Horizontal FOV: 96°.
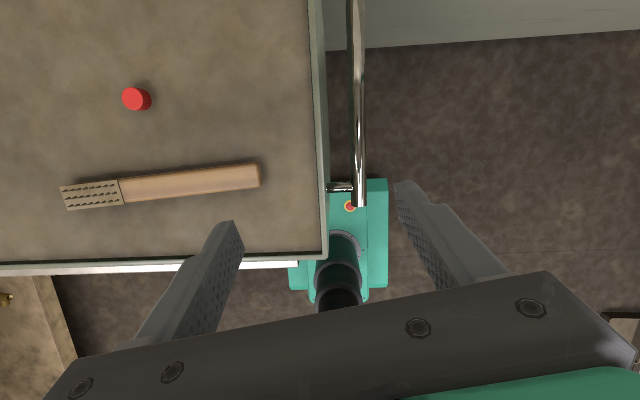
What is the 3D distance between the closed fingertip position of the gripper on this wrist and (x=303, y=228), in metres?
0.244

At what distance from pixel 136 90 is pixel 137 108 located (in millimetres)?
20

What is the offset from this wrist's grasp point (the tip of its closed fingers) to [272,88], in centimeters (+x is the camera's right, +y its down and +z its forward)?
(-5.5, -14.3, 19.5)

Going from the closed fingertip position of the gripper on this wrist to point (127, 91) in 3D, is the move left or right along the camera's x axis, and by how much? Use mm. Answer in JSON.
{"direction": "left", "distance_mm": 222}

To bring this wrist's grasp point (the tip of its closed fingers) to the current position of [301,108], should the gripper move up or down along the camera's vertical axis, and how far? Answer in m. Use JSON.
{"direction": "up", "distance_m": 0.121}

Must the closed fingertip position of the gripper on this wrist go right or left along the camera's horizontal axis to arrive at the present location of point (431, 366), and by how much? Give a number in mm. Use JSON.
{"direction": "right", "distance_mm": 21}

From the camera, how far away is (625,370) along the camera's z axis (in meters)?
0.042

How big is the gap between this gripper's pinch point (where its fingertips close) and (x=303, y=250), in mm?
258

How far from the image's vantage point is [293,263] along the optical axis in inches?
17.47

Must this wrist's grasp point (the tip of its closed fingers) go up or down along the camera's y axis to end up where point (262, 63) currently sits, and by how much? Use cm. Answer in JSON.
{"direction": "up", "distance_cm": 17.0}

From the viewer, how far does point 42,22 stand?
338 millimetres

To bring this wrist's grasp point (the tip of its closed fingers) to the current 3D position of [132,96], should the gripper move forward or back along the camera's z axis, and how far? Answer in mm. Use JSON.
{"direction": "forward", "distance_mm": 186}

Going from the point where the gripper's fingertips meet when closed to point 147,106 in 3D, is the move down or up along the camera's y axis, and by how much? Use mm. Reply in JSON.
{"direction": "up", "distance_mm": 123}

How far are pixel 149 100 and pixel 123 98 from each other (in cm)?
2.6

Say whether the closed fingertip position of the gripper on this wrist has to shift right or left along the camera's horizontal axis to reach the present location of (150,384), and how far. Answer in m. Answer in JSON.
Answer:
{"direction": "left", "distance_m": 0.032}

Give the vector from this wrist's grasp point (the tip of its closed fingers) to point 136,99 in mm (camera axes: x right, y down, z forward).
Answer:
(-213, -127, 187)

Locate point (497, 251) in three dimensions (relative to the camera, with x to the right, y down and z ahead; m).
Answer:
(0.867, 0.252, 1.414)

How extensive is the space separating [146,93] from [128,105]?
2.5 centimetres

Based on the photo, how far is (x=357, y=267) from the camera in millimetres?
960

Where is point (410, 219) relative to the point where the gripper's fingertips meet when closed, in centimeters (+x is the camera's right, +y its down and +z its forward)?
(4.0, -0.1, -3.3)
